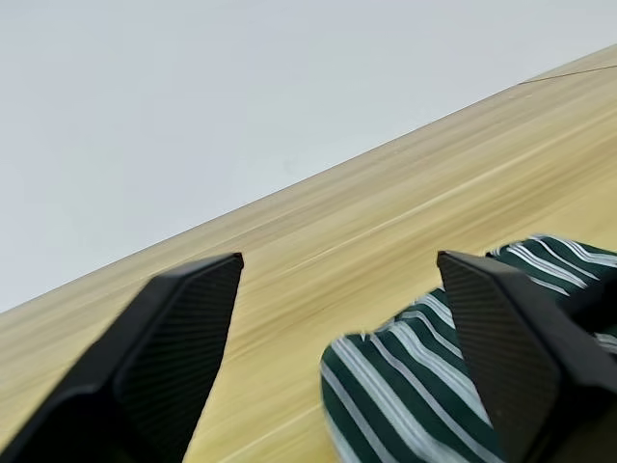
Next: pixel x=21, y=346 or pixel x=31, y=310, which is closer to the camera?
pixel x=21, y=346
What's the distance to pixel x=499, y=195 from the camera position?
37.4cm
how far between pixel x=31, y=310 and pixel x=515, y=337
74.3cm
